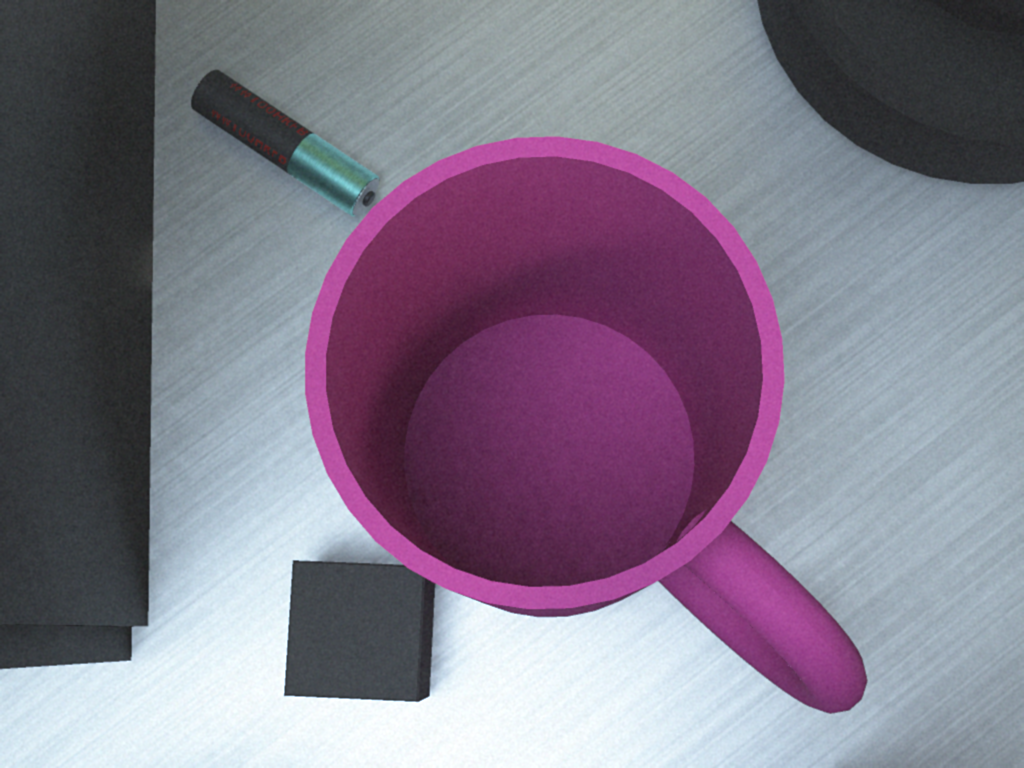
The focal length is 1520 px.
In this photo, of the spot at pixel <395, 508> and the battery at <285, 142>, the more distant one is the battery at <285, 142>.
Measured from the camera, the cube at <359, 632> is 29.5 cm away.
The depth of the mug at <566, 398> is 32.3 cm.
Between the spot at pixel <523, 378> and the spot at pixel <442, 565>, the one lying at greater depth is the spot at pixel <523, 378>.
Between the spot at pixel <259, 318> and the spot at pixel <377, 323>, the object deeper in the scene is the spot at pixel <259, 318>.
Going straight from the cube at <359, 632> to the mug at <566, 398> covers 6.7 cm.
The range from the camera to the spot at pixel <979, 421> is 32.4 cm.
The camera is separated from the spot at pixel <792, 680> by 26.2 cm.
